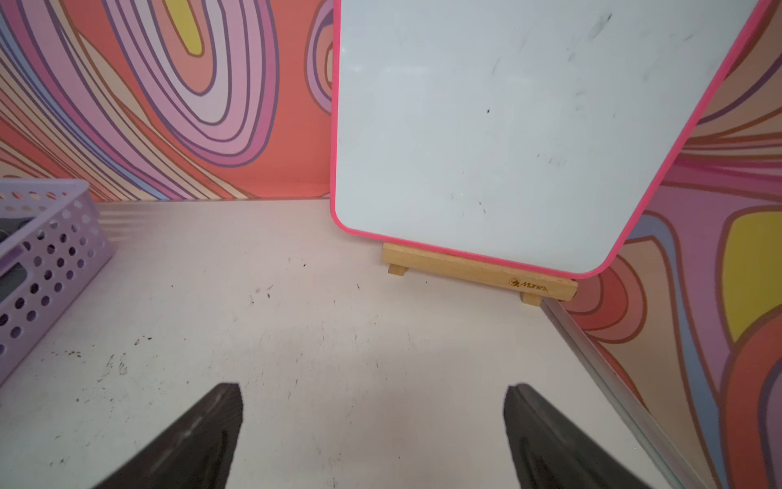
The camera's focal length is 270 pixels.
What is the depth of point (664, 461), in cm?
21.8
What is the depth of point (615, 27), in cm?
19.2
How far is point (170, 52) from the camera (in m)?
0.343
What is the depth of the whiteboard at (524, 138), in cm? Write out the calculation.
Real size ≈ 28.5 cm
Opposite edges: (333, 138), (685, 138)
Size in pixels = 685 - 333 = 352 px
Distance = focal length × real size / size in pixels = 270 × 28.5 / 352 = 21.9 cm
